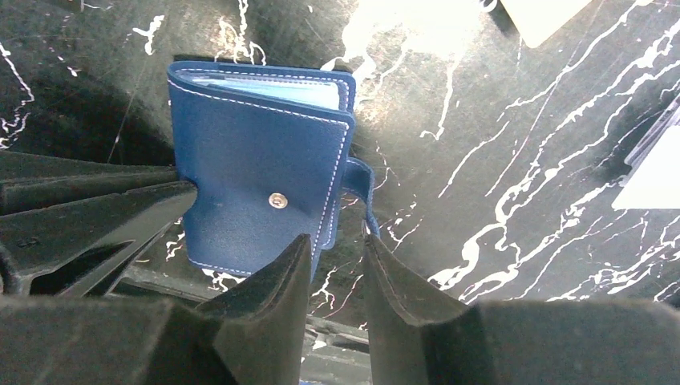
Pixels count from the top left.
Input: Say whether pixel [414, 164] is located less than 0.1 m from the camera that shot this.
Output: no
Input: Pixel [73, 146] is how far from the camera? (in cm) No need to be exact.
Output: Estimated at 15 cm.
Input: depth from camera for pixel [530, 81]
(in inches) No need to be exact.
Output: Approximately 7 in.
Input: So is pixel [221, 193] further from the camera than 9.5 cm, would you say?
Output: yes
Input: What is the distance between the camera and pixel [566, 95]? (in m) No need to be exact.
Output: 0.17 m from the camera.
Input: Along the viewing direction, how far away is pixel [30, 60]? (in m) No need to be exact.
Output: I'd estimate 0.13 m.
